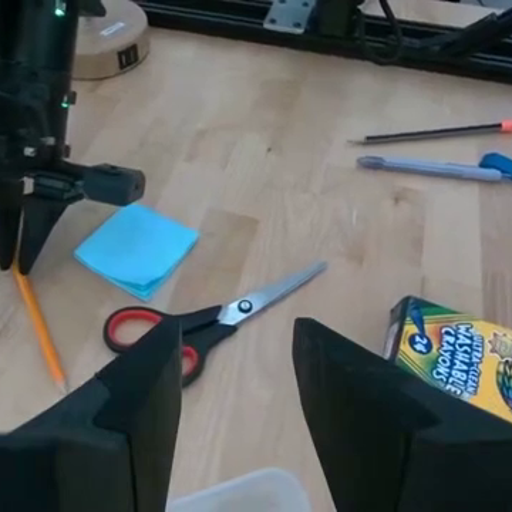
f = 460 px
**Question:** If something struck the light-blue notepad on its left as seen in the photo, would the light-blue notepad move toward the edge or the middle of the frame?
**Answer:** the middle

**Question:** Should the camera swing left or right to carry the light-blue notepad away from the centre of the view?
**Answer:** right

